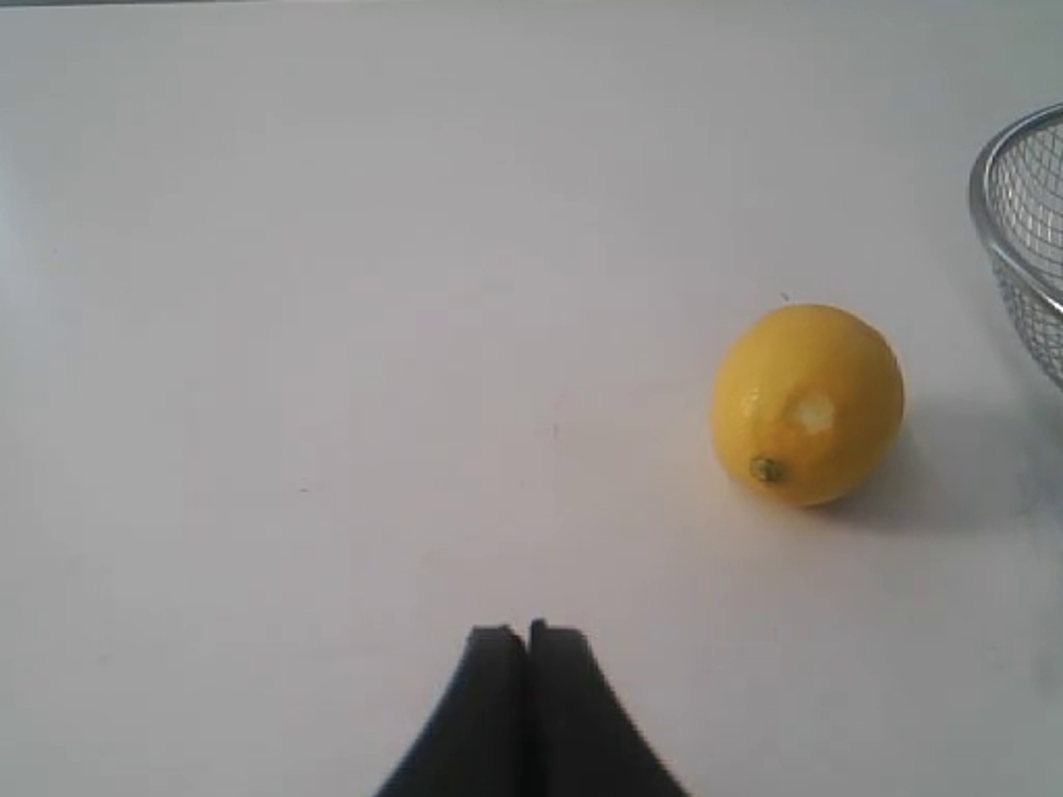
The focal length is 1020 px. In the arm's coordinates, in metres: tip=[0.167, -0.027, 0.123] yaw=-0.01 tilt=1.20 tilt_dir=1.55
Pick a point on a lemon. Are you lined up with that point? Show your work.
Lemon: at (806, 403)
Going straight down, the gripper lands: below the image
Gap right in the image ≈ 0.083 m
Gap up in the image ≈ 0.150 m
Image right, in the arm's axes = (cos(yaw), sin(yaw)) = (cos(-0.01), sin(-0.01)) = (1.000, -0.010)
Image up, in the arm's axes = (-sin(yaw), cos(yaw)) = (0.010, 1.000)
Move = gap right · image right + gap up · image up = 0.083 · (1.000, -0.010) + 0.150 · (0.010, 1.000) = (0.085, 0.149) m
Target = tip + move = (0.167, -0.027) + (0.085, 0.149) = (0.252, 0.122) m
Distance to move = √(0.085² + 0.149²) = 0.172 m
Lined up (within 0.02 m)? 0.172 ≥ 0.02, so no
